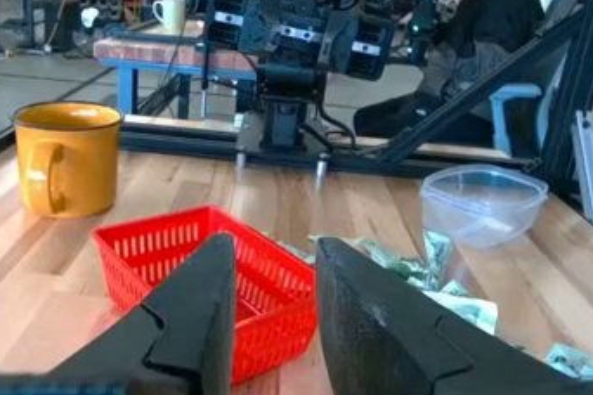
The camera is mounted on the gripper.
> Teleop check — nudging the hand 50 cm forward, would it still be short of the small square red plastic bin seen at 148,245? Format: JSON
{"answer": false}
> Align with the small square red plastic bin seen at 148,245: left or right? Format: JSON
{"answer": "left"}
